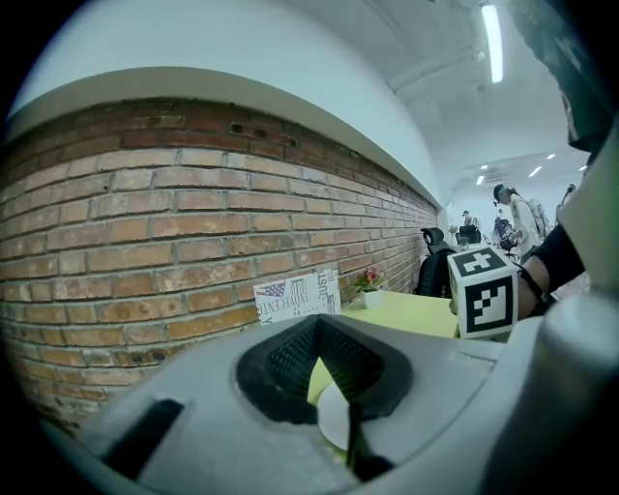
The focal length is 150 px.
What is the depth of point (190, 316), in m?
0.256
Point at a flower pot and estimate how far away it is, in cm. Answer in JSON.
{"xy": [372, 300], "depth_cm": 49.1}
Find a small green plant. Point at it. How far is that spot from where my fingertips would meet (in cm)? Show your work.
Where the fingertips would meet: pixel (324, 312), depth ≈ 11.0 cm
Small green plant: pixel (368, 280), depth ≈ 49.5 cm
Forward = object depth - fingertip depth = 49.5 - 11.0 = 38.5 cm
Right of the fingertips ≈ 18.8 cm
Down from the fingertips ≈ 7.5 cm
Distance = √(forward² + right² + down²) = √(38.5² + 18.8² + 7.5²) = 43.5 cm
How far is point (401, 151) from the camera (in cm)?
78.9
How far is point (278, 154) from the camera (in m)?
0.417
